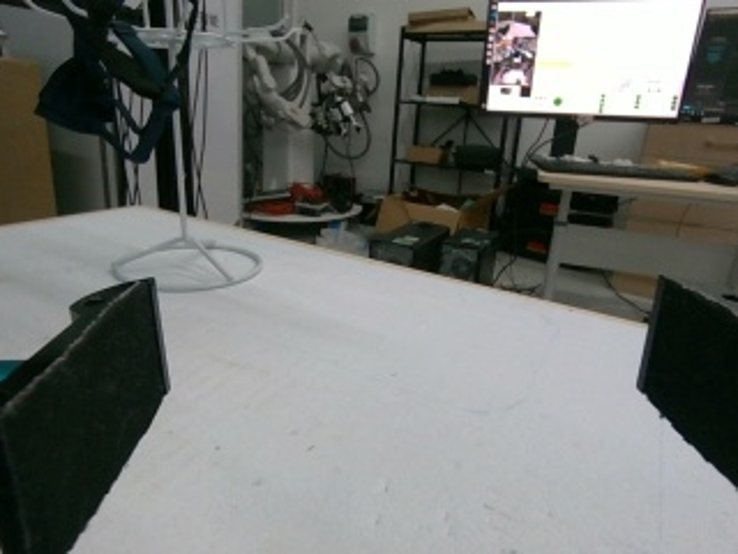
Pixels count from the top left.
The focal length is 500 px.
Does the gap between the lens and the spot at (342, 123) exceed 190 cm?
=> yes
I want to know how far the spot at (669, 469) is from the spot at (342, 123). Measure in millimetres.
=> They're about 2947 mm apart.
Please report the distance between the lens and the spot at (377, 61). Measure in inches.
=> It's about 130.5 in away.
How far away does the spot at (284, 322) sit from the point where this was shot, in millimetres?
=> The spot at (284, 322) sits about 376 mm away.
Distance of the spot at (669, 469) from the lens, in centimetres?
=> I'd say 24.7 cm.
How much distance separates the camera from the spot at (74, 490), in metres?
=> The spot at (74, 490) sits about 0.062 m away.
